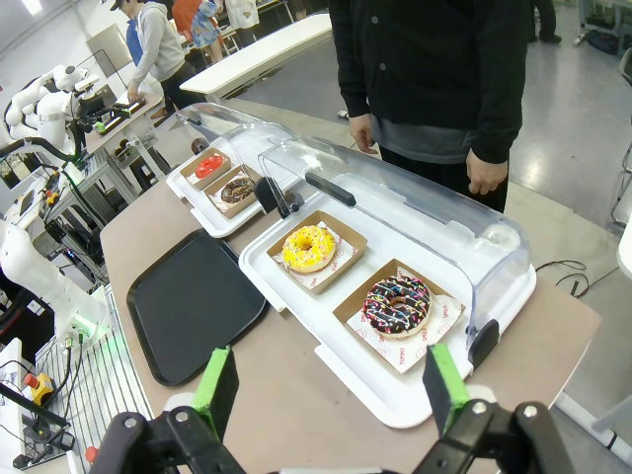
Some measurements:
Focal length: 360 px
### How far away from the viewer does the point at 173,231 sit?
85.2 cm

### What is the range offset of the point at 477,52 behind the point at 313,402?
8.0 cm

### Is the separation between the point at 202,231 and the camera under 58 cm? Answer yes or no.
No

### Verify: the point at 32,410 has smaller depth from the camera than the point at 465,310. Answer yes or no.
No

